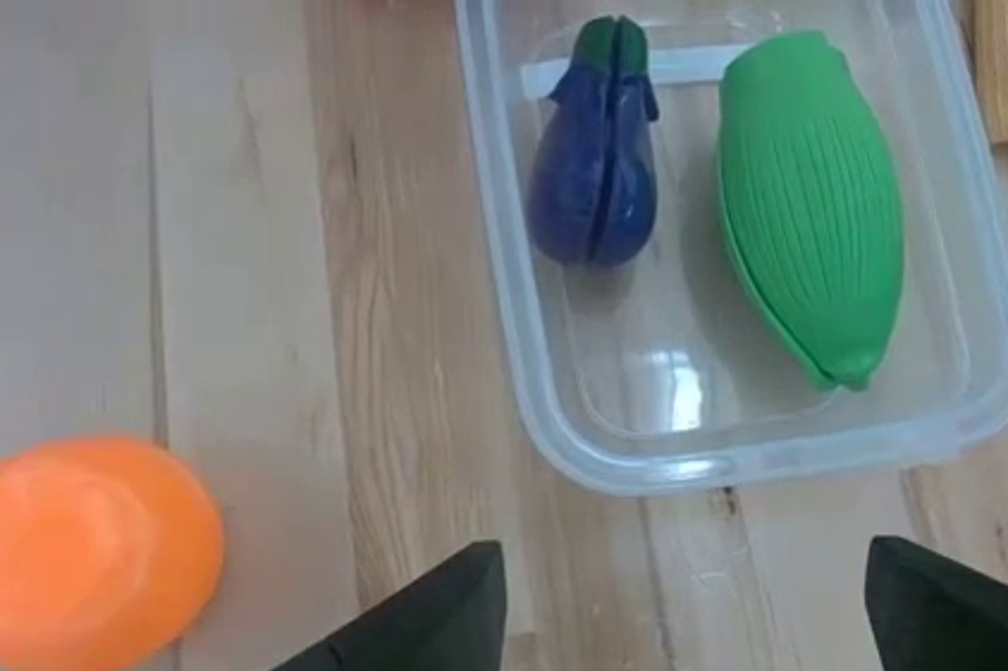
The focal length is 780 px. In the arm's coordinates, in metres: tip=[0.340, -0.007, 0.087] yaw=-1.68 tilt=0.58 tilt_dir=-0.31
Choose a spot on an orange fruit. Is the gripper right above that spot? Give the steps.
Orange fruit: pixel (77, 548)
Going straight down, the gripper lands at: (603, 583)
Gap right in the picture ≈ -0.110 m
Gap up in the picture ≈ 0.004 m
Picture right, in the arm's axes = (cos(yaw), sin(yaw)) = (cos(-1.68), sin(-1.68)) = (-0.109, -0.994)
Picture up, in the arm's axes = (-sin(yaw), cos(yaw)) = (0.994, -0.109)
Move = gap right * picture right + gap up * picture up = -0.110 * (-0.109, -0.994) + 0.004 * (0.994, -0.109) = (0.016, 0.109) m
Target = tip + move = (0.340, -0.007) + (0.016, 0.109) = (0.356, 0.102) m
Distance to move = sqrt(0.016^2 + 0.109^2) = 0.110 m
Lined up (within 0.02 m)? 0.110 >= 0.02, so no
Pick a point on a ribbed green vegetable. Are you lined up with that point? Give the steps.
Ribbed green vegetable: pixel (810, 204)
Going straight down, the gripper lands at: (603, 583)
Gap right in the picture ≈ 0.046 m
Gap up in the picture ≈ 0.092 m
Picture right, in the arm's axes = (cos(yaw), sin(yaw)) = (cos(-1.68), sin(-1.68)) = (-0.109, -0.994)
Picture up, in the arm's axes = (-sin(yaw), cos(yaw)) = (0.994, -0.109)
Move = gap right * picture right + gap up * picture up = 0.046 * (-0.109, -0.994) + 0.092 * (0.994, -0.109) = (0.086, -0.056) m
Target = tip + move = (0.340, -0.007) + (0.086, -0.056) = (0.426, -0.063) m
Distance to move = sqrt(0.086^2 + (-0.056)^2) = 0.103 m
Lined up (within 0.02 m)? 0.103 >= 0.02, so no
